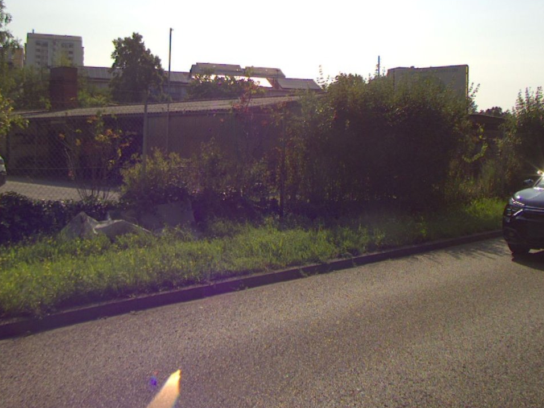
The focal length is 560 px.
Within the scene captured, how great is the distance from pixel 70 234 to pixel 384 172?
293 inches

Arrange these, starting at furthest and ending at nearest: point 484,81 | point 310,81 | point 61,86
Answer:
point 61,86, point 484,81, point 310,81

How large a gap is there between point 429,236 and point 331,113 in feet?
8.99

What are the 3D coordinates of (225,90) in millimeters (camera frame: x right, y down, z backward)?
(-6020, -14009, -71540)

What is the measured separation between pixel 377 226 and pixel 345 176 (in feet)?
7.51

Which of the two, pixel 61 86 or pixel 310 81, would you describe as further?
pixel 61 86

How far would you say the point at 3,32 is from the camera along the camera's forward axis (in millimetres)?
28137

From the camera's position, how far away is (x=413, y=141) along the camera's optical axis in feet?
42.0

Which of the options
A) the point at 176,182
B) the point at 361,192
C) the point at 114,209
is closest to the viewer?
the point at 114,209

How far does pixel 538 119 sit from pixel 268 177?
10710mm

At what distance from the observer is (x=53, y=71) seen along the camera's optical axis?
113 feet

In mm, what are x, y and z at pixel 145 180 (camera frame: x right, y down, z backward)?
(-2010, -354, -8819)

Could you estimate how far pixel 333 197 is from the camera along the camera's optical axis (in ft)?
37.1

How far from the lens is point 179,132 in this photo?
20.3m

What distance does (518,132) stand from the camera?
17705mm

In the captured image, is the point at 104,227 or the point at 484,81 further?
the point at 484,81

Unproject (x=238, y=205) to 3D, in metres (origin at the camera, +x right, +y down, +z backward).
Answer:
(-0.59, 0.01, -9.96)

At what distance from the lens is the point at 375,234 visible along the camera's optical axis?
931 cm

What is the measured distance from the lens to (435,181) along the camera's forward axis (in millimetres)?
13040

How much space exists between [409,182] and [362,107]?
2194mm

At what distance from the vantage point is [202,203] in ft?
30.8

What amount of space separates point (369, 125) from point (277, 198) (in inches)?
107
